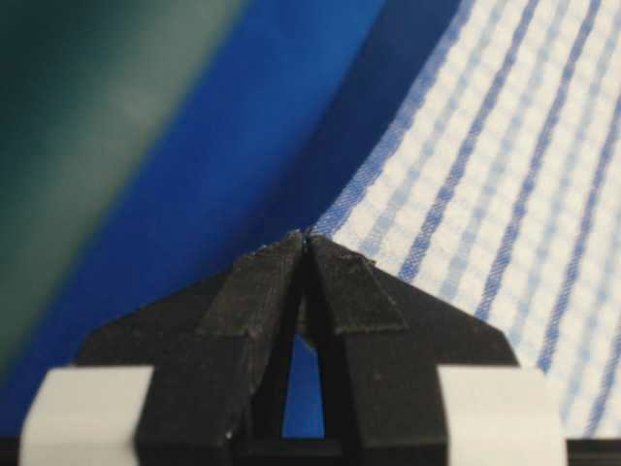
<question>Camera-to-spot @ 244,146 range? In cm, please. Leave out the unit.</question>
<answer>29.6</answer>
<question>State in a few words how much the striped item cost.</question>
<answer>Can't tell from the photo</answer>
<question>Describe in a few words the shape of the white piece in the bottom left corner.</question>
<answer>Roughly a four-sided block</answer>
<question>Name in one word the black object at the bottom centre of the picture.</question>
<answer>Gripper</answer>
